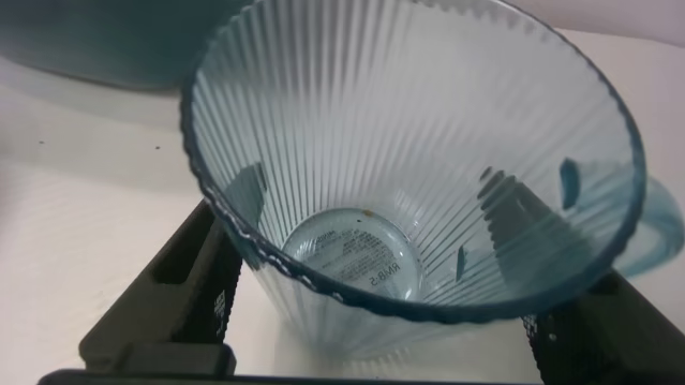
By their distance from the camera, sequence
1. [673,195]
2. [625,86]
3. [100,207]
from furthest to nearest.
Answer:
1. [625,86]
2. [673,195]
3. [100,207]

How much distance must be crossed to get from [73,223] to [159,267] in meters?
0.111

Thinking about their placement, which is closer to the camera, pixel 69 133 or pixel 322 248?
pixel 322 248

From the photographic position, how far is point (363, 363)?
0.142m

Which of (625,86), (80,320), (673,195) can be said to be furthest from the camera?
(625,86)

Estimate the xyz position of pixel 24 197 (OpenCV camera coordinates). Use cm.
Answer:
(-14.9, 0.3, 16.0)

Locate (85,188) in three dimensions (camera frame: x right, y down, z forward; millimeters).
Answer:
(-125, -2, 166)

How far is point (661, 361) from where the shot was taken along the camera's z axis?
64mm

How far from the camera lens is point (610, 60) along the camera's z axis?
28.5 cm

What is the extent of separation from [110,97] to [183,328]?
182 mm

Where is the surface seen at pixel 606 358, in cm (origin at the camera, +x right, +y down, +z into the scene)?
(5.2, 3.3, 6.8)

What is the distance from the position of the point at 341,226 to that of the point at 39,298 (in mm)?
128

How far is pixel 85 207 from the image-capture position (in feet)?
0.529

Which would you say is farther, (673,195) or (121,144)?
(673,195)

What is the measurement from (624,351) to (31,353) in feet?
0.608

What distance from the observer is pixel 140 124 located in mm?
190

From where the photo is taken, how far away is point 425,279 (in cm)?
15.1

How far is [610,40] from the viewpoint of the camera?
0.980 ft

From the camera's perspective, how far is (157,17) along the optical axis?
14.3cm

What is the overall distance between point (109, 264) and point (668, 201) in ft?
1.010

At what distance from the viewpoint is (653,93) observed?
269 millimetres

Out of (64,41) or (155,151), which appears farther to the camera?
(155,151)

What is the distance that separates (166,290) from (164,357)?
1.7 centimetres
